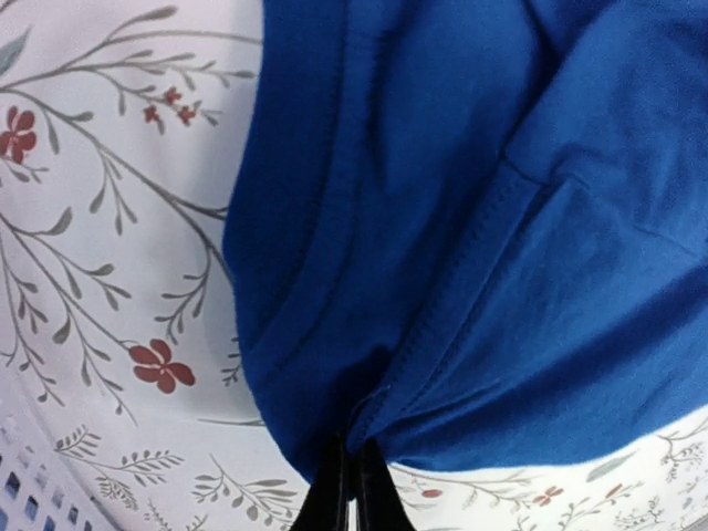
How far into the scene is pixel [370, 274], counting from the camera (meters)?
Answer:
About 0.089m from the camera.
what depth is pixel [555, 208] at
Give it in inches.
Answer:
3.3in or so.
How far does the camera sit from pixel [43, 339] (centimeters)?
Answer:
Maybe 8.8cm.
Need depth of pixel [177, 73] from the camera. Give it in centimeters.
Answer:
About 7.0cm from the camera.
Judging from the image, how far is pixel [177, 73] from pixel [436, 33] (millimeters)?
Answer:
About 57mm apart.
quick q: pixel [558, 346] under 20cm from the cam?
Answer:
Yes
